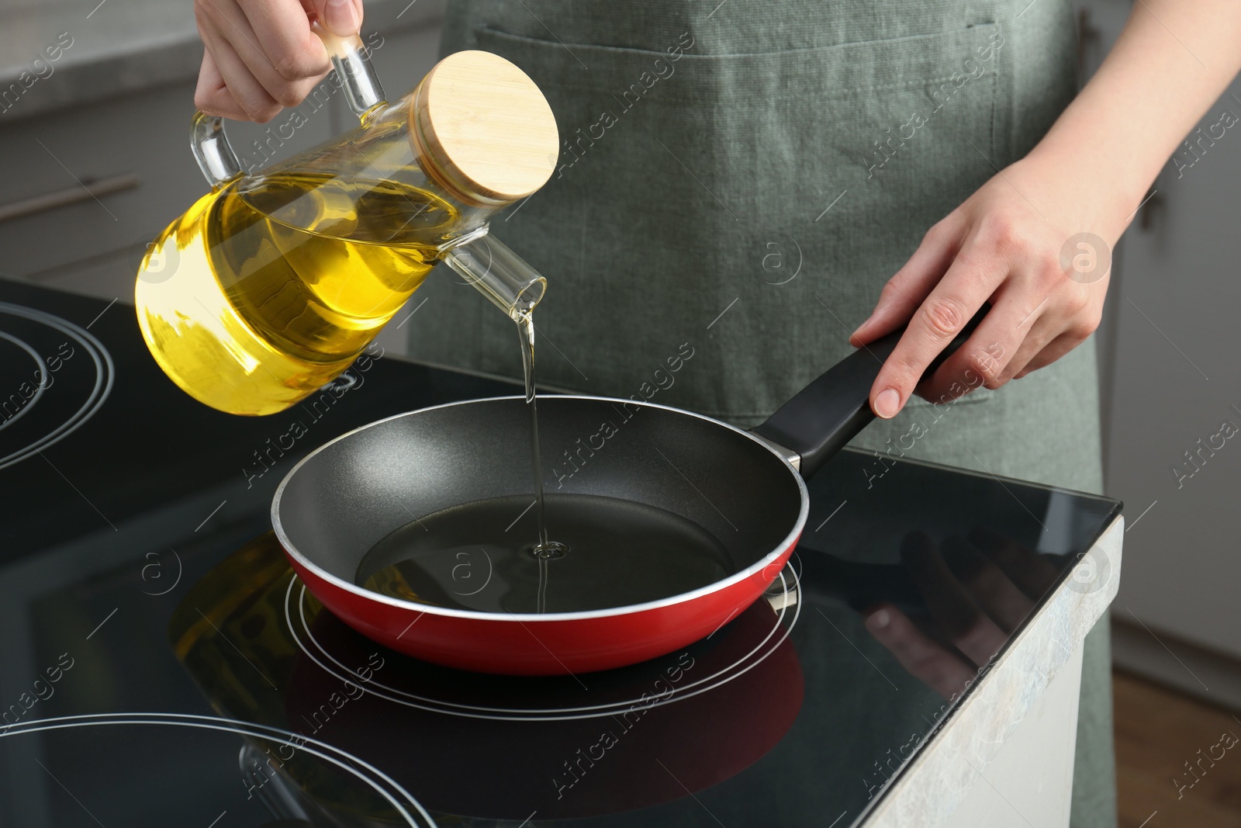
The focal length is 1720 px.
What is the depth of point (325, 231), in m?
0.736
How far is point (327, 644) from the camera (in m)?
0.741
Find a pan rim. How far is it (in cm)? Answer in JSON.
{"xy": [546, 617], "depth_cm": 66.7}
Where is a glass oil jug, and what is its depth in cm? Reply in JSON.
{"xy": [343, 230], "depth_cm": 73.4}
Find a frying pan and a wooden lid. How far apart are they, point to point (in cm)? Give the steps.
Frying pan: pixel (620, 467), depth ≈ 87.2 cm
Wooden lid: pixel (484, 128), depth ≈ 66.9 cm
Gap in the image plane ≈ 14.7 cm
Depth gap = 87.2 - 66.9 = 20.3 cm
Total distance = √(gap in the image plane² + depth gap²) = √(14.7² + 20.3²) = 25.1 cm
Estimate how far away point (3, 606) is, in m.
0.781
